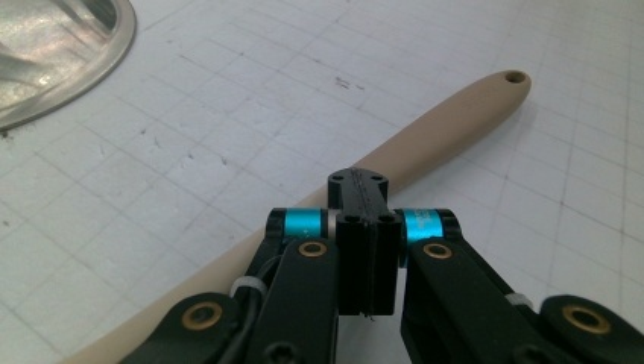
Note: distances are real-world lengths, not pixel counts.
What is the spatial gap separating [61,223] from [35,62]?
8.9cm

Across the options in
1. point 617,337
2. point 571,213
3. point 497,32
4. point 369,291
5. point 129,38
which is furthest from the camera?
point 497,32

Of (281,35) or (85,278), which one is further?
(281,35)

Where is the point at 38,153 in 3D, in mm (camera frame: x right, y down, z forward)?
(-111, -11, 128)

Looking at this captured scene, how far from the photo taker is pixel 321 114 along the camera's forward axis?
15.3 cm

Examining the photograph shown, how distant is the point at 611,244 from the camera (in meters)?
0.13

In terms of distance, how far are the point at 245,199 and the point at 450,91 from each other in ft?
0.39

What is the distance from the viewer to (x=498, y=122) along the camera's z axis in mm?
149

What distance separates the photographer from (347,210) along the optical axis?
0.08 m

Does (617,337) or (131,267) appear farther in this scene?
(131,267)

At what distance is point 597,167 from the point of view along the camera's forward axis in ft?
0.49

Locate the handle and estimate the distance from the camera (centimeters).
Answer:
[447, 137], 13.3 centimeters

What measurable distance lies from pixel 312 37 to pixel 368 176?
12.6 centimetres

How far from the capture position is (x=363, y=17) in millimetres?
205

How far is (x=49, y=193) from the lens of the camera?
0.12m

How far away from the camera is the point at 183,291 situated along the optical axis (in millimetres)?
89

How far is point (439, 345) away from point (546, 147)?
133 millimetres

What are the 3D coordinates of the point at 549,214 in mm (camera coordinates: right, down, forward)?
(92, 13, 132)
